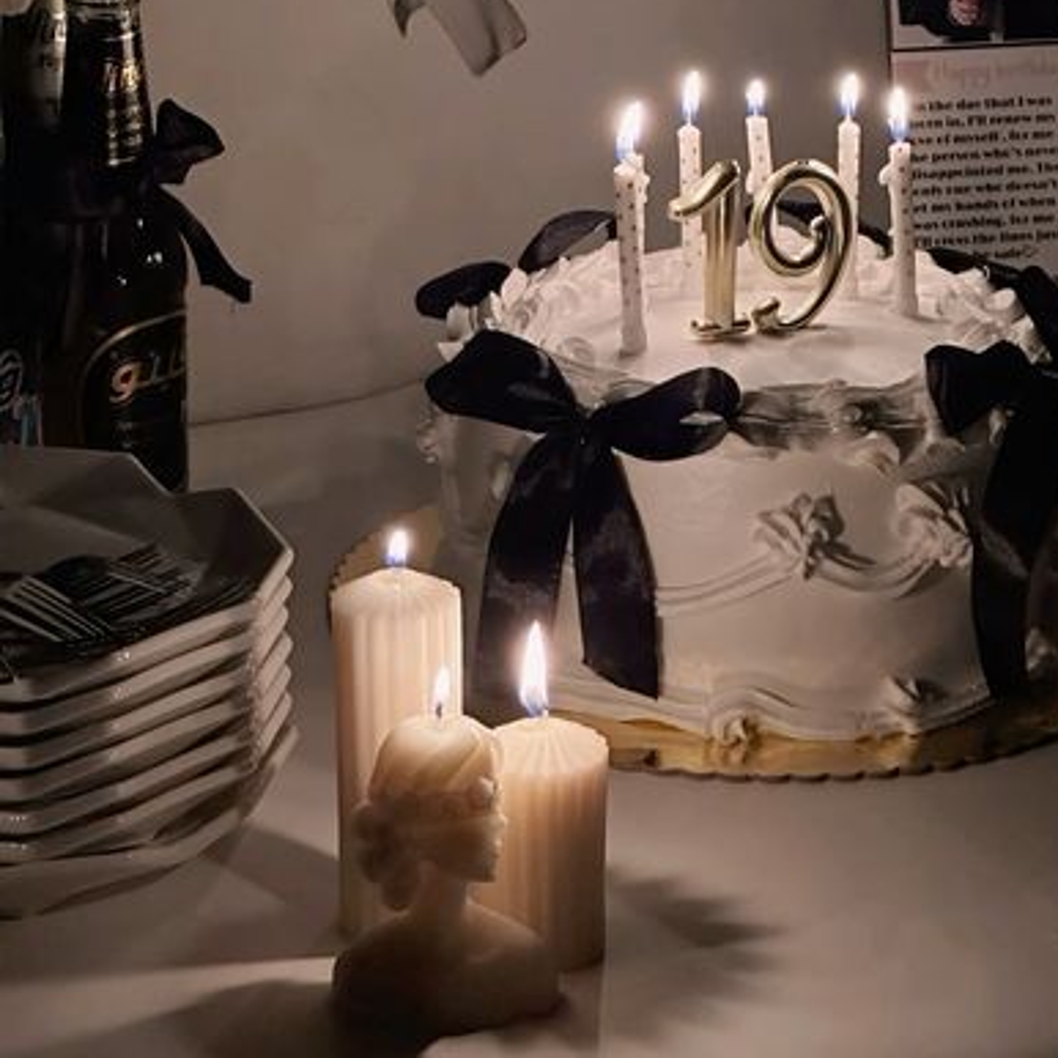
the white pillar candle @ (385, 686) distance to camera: 1.17 meters.
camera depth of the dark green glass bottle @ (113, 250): 1.38 meters.
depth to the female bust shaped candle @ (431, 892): 1.11 meters.
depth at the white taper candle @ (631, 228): 1.31 meters.
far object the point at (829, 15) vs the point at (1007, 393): The point at (829, 15).
